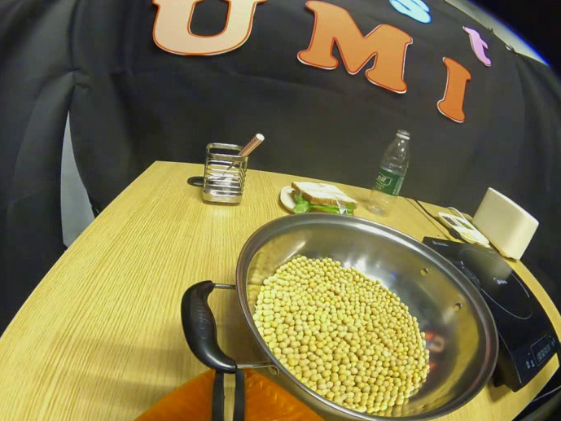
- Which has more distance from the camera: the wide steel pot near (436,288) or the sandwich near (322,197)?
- the sandwich
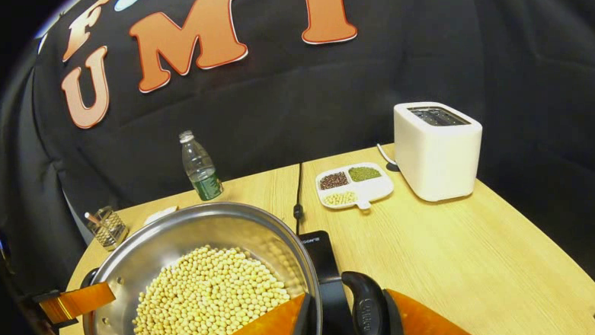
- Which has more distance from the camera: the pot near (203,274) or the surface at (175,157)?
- the surface at (175,157)
